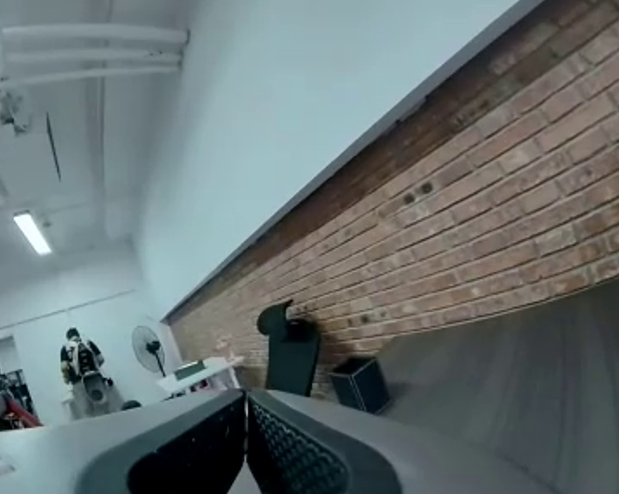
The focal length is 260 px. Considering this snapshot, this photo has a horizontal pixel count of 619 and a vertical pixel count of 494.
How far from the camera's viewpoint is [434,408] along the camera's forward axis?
0.461m

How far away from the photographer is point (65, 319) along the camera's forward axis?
2.701 meters

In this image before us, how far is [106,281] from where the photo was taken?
3274 mm

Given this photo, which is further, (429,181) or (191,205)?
(191,205)

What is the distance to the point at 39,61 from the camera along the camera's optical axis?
2.572 feet

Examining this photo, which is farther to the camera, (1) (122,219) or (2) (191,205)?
(1) (122,219)

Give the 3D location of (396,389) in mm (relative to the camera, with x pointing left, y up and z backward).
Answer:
(-228, -348, -606)

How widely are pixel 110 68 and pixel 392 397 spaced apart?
210.4 cm

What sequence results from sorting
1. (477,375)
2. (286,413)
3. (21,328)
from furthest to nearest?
1. (21,328)
2. (477,375)
3. (286,413)

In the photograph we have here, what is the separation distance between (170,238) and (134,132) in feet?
3.641

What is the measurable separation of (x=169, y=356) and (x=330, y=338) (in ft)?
11.033

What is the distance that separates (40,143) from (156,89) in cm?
103.3

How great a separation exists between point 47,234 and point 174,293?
2.064 metres

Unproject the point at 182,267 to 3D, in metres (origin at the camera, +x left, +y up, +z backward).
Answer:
(1.130, -0.183, -2.156)

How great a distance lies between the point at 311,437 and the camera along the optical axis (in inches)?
2.72

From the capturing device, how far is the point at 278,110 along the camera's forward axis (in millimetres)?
986

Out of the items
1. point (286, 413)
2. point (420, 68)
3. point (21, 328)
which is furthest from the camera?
point (21, 328)

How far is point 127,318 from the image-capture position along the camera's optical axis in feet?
10.744

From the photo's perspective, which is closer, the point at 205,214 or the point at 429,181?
the point at 429,181

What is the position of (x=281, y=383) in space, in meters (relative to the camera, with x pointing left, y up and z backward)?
(0.117, -0.674, -1.188)

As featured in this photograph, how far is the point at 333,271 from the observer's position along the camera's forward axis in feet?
3.830

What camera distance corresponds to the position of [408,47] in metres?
0.616

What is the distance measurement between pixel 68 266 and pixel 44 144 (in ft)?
8.944
